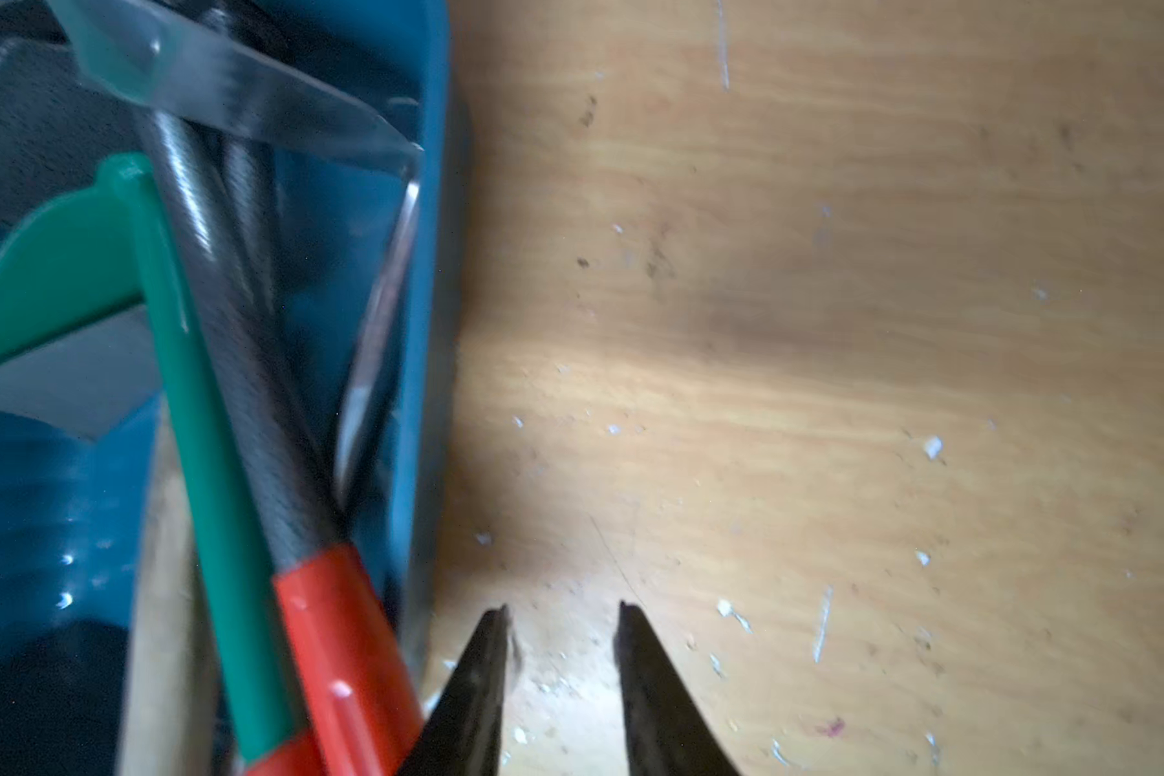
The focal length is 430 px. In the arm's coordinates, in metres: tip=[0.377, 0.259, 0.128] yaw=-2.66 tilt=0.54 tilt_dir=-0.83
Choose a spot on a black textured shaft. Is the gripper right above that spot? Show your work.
Black textured shaft: pixel (238, 348)
Going straight down, the gripper lands at: (587, 511)
Offset right in the image ~ -0.103 m
Offset up in the image ~ 0.063 m
Image right, in the arm's axes = (cos(yaw), sin(yaw)) = (cos(-2.66), sin(-2.66)) = (-0.886, -0.463)
Image up, in the arm's axes = (-sin(yaw), cos(yaw)) = (0.463, -0.886)
Move = offset right * image right + offset up * image up = -0.103 * (-0.886, -0.463) + 0.063 * (0.463, -0.886) = (0.120, -0.008) m
New position = tip + move = (0.377, 0.259) + (0.120, -0.008) = (0.497, 0.251) m
Length of the move = sqrt(0.120**2 + (-0.008)**2) = 0.120 m
Lined up (within 0.02 m)? 0.120 >= 0.02, so no
